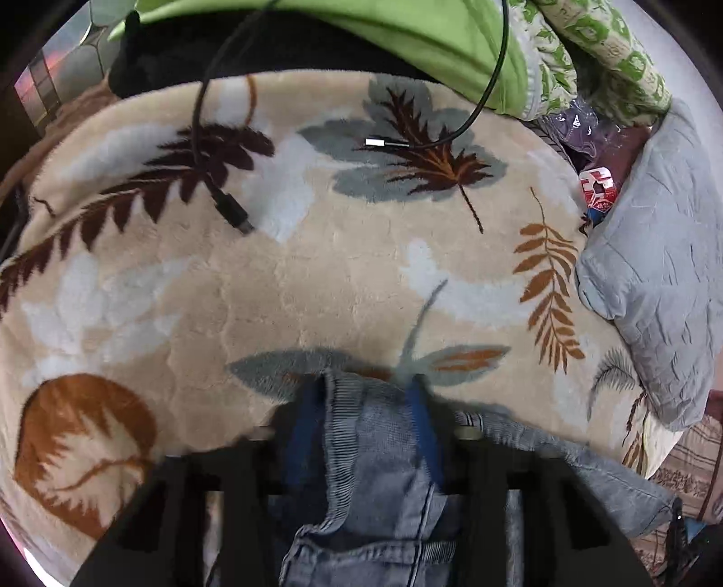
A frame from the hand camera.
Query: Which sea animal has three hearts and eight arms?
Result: An octopus has three hearts and eight arms.
Query: Give me the direct distance from the pants near (x=374, y=451) to point (x=382, y=216). (in cm) Use a full sentence.
Result: The vector from the pants near (x=374, y=451) to point (x=382, y=216) has a length of 12.7 cm.
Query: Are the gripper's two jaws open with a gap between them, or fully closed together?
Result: Open, with a gap between them.
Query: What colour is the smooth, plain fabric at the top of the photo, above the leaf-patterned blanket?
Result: It is bright lime green.
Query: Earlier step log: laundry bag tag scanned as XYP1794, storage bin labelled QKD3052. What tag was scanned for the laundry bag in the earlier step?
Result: XYP1794
Query: Are the camera and the pants near (x=374, y=451) more than 6 cm apart?
Result: Yes.
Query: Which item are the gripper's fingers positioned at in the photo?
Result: The gripper's fingers are at the denim garment.
